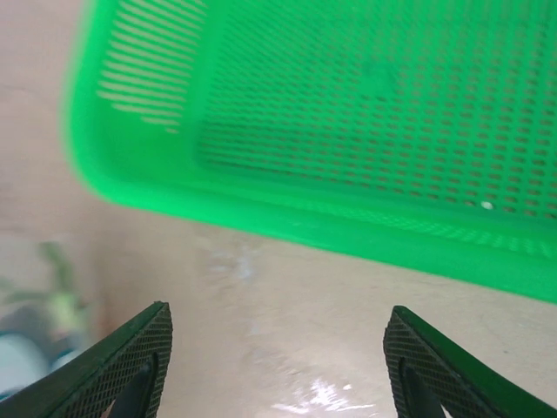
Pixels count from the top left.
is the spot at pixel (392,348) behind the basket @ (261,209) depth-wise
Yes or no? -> no
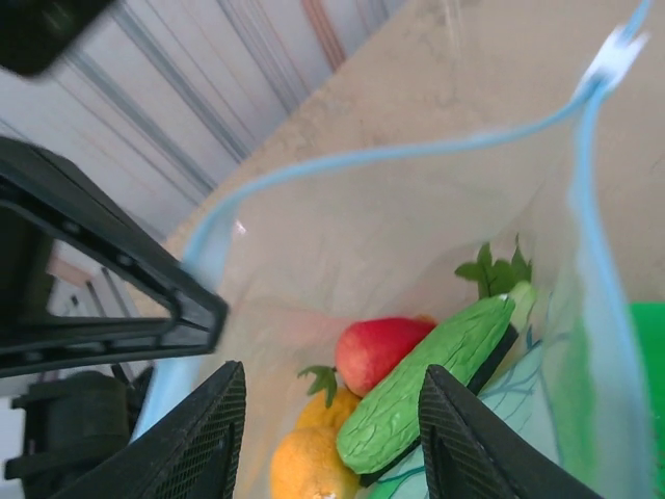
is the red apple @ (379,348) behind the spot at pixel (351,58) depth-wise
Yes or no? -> no
